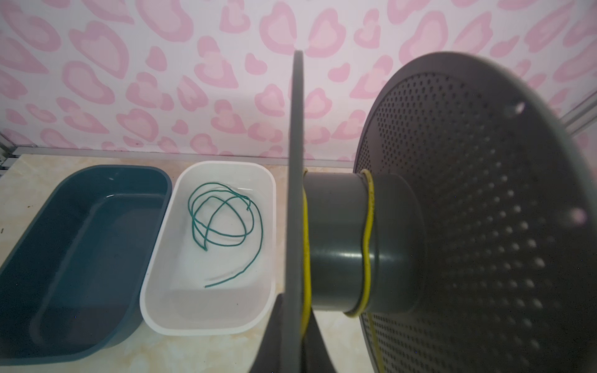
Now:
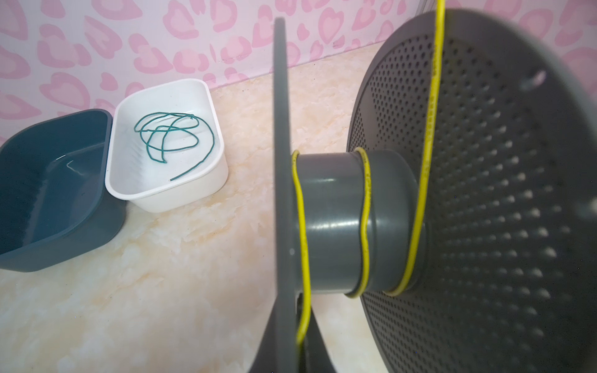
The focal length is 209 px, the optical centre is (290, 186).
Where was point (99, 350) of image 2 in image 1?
out of view
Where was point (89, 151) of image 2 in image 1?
[139, 198]
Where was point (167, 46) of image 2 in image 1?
[249, 115]
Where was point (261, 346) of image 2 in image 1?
on the gripper
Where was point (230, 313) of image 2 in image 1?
out of view
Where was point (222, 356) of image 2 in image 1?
out of view
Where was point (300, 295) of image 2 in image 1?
moved
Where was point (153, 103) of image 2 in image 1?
[215, 174]
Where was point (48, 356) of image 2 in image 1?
out of view
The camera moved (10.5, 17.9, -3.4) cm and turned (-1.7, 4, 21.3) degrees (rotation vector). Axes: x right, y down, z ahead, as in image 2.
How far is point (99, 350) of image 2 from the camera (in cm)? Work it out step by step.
In image 1: out of view, so can't triangulate
Depth ≈ 23.6 cm
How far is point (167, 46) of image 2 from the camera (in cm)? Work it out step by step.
In image 1: (249, 115)
Lens distortion: small, but non-square pixels can throw off triangulation
Depth ≈ 44.4 cm
